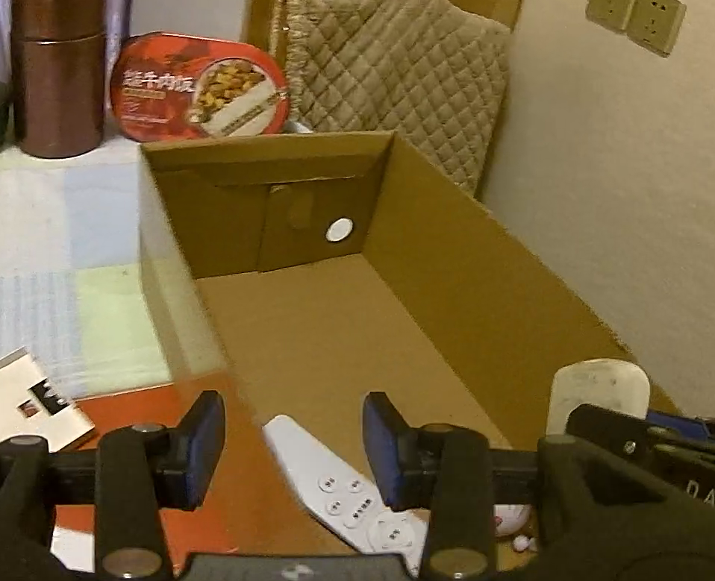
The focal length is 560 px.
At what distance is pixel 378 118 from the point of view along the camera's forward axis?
799mm

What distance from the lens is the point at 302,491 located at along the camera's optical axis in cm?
31.2

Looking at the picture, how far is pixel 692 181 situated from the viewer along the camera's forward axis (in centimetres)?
70.5

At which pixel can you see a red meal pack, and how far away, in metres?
(199, 89), 0.585 metres

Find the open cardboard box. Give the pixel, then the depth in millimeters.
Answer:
(498, 272), 384 millimeters

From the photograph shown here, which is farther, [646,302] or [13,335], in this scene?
[646,302]

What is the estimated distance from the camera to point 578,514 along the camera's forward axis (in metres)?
0.073

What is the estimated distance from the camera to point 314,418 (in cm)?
37.9

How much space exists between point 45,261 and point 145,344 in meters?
0.132

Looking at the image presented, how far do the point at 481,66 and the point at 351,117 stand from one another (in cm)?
25.1

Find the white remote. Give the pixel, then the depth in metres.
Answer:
(348, 496), 0.315 metres

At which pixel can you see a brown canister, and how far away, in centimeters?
(57, 67), 48.7 centimeters

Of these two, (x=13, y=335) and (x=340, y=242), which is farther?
(x=340, y=242)

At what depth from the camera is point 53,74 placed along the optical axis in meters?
0.491

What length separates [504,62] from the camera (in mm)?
851

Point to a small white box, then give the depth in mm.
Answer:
(13, 414), 307 mm

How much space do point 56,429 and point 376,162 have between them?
32.5 cm

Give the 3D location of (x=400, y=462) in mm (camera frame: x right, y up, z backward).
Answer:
(9, -34, -108)

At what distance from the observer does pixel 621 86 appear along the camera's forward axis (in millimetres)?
772

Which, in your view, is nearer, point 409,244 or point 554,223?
point 409,244

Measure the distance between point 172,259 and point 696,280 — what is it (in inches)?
29.57

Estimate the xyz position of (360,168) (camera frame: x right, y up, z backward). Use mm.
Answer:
(3, 100, -454)
